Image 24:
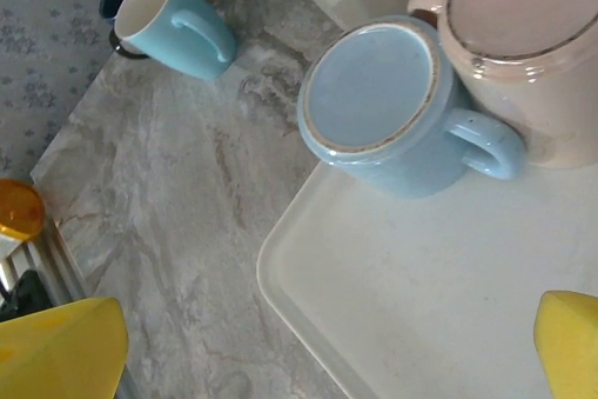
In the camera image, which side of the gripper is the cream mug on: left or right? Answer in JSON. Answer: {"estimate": "right"}
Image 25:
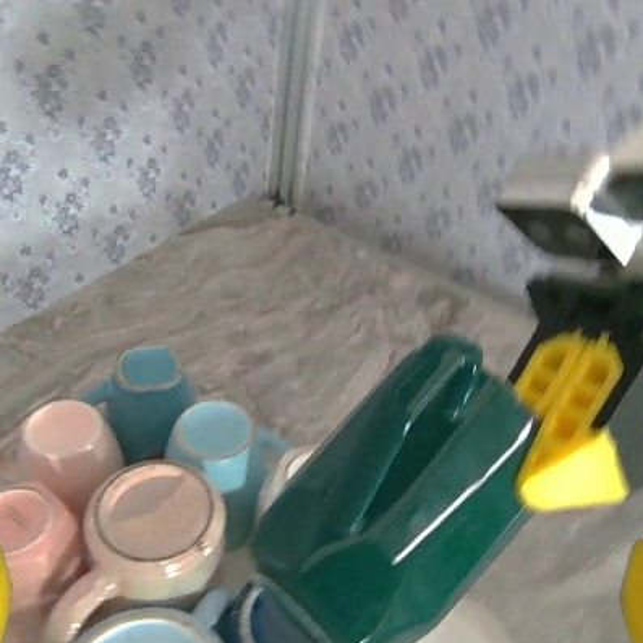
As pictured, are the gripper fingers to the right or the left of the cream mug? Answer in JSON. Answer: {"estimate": "right"}
